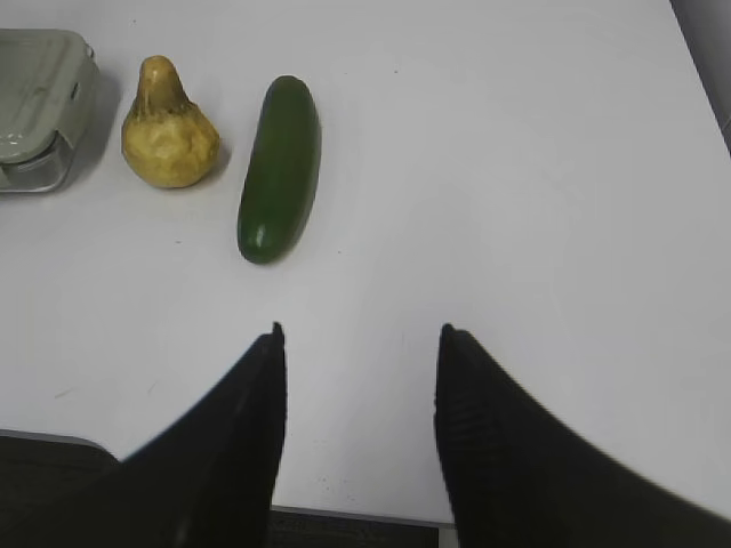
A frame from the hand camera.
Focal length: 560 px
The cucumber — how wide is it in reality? 5.2 centimetres
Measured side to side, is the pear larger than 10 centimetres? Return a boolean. false
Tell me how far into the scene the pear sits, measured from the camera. 39.1 centimetres
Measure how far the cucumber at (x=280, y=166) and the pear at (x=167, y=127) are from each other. 8.2 centimetres
